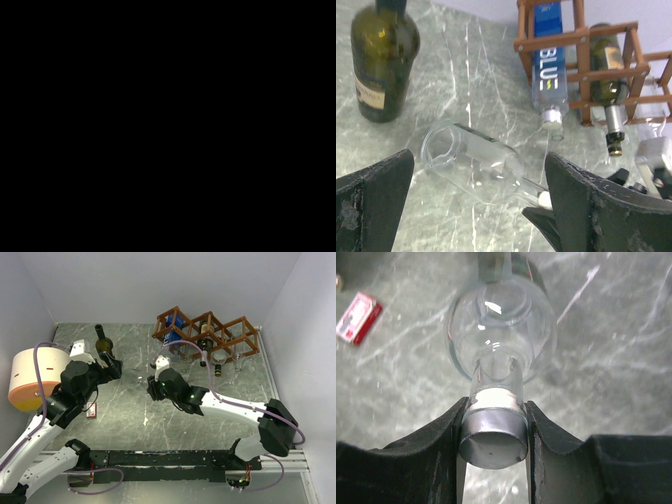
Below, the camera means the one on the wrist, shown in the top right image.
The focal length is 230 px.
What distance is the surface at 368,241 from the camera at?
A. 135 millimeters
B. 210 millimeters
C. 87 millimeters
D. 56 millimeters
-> C
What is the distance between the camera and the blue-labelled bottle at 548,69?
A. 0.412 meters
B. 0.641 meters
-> A
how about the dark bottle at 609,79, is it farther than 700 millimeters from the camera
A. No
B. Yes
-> A
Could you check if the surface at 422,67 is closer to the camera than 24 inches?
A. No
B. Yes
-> B
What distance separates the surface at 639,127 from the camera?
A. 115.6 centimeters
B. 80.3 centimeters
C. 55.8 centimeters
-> B
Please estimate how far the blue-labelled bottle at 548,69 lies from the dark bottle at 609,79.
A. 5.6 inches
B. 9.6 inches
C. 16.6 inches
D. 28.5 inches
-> A
